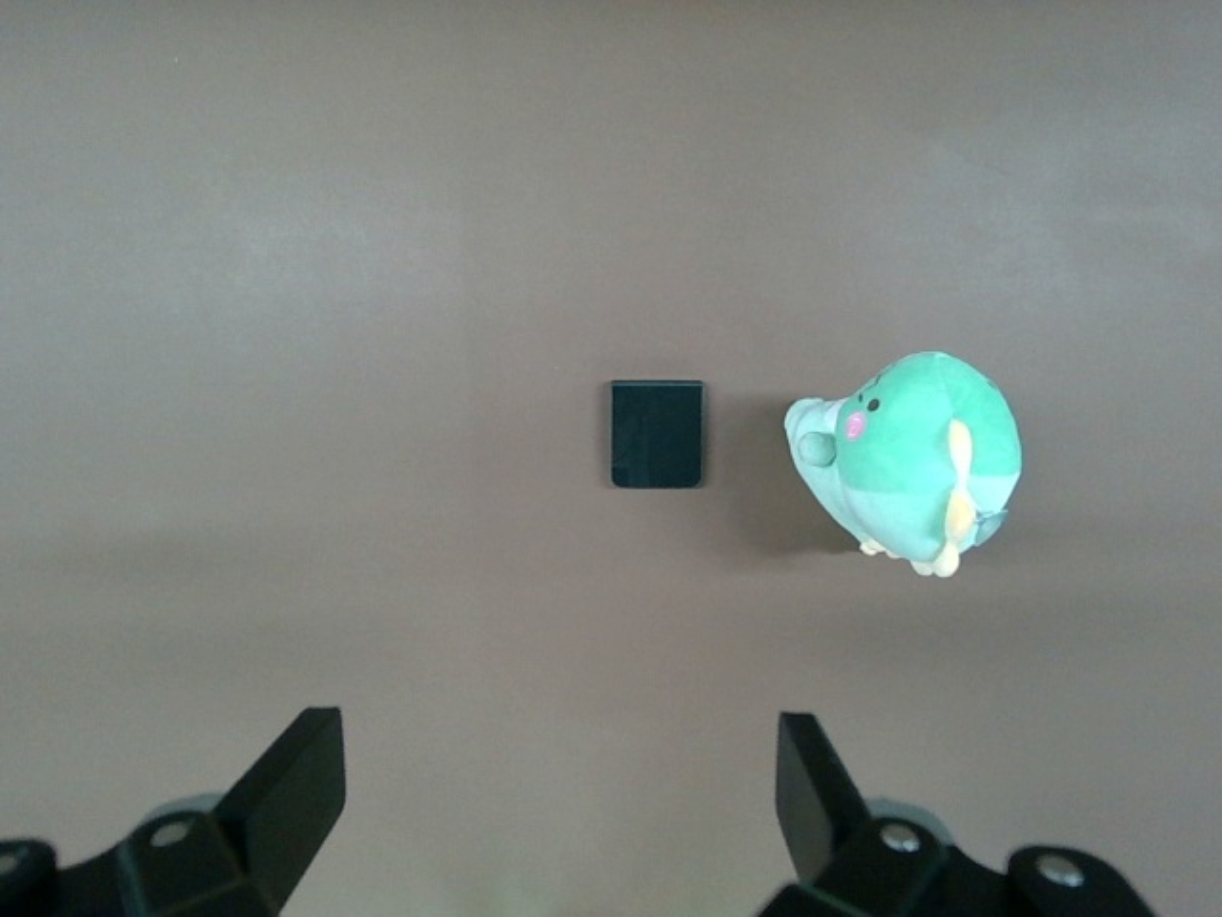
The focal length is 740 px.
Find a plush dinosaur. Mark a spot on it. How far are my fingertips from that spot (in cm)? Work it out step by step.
Where the fingertips would meet: pixel (567, 730), depth ≈ 16.4 cm
Plush dinosaur: pixel (909, 459), depth ≈ 41.6 cm
Forward = object depth − fingertip depth = 41.6 − 16.4 = 25.2 cm
Right of the fingertips ≈ 17.7 cm
Down from the fingertips ≈ -6.1 cm
Total distance = √(forward² + right² + down²) = √(25.2² + 17.7² + (-6.1)²) = 31.4 cm
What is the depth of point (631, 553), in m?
0.609
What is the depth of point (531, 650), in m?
0.623
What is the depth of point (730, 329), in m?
0.580
